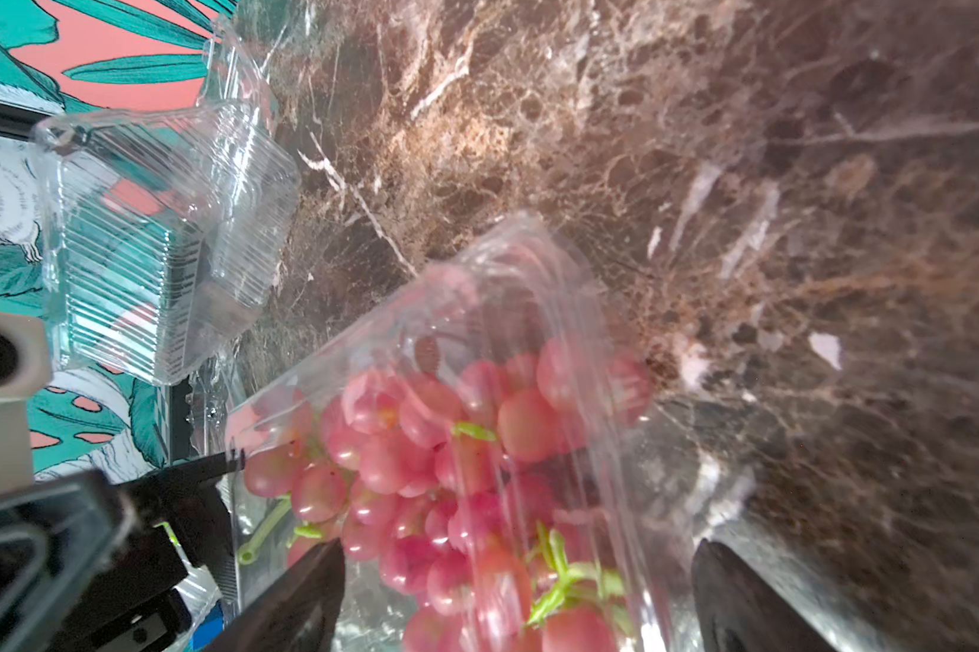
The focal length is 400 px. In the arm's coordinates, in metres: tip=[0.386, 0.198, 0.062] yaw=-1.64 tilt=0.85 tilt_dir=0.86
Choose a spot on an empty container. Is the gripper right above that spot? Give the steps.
Empty container: at (161, 233)
Going straight down, the gripper lands at: (616, 499)
Offset right in the image ≈ -0.219 m
Offset up in the image ≈ 0.100 m
Image right, in the arm's axes = (cos(yaw), sin(yaw)) = (cos(-1.64), sin(-1.64)) = (-0.069, -0.998)
Image up, in the arm's axes = (-sin(yaw), cos(yaw)) = (0.998, -0.069)
Move = offset right × image right + offset up × image up = -0.219 × (-0.069, -0.998) + 0.100 × (0.998, -0.069) = (0.115, 0.212) m
Goal = tip + move = (0.386, 0.198) + (0.115, 0.212) = (0.501, 0.410) m
Distance to move = √(0.115² + 0.212²) = 0.241 m
Lined up (within 0.02 m)? 0.241 ≥ 0.02, so no
